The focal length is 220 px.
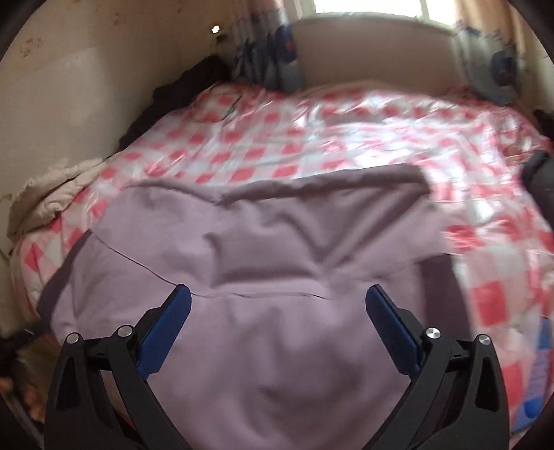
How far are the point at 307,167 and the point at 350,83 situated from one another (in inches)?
26.24

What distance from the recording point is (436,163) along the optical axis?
1.182 feet

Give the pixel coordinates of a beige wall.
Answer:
(85, 85)

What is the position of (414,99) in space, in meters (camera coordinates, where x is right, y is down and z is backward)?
(0.506, -0.465, -0.579)

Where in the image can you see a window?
(368,5)

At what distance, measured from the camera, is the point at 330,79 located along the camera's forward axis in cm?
84.7

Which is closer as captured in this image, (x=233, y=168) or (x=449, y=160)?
(x=449, y=160)

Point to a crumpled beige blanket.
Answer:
(50, 201)

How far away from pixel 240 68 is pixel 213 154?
0.595m

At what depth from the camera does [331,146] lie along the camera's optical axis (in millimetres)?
514

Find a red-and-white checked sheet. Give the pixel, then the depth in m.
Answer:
(312, 137), 0.578 m

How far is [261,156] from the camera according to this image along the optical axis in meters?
0.562

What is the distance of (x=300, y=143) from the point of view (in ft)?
1.856

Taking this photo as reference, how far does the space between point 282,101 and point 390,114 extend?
42.3 centimetres

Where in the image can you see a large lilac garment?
(263, 250)

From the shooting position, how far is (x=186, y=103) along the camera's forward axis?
31.06 inches

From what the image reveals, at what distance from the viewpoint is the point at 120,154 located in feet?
1.853

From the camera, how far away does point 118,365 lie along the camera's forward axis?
0.154 ft

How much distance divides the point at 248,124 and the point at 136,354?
756 millimetres

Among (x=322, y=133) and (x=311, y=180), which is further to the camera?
(x=322, y=133)

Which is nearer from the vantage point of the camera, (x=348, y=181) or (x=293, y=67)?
(x=348, y=181)

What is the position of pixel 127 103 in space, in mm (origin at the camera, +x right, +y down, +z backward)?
(-708, -581, -726)
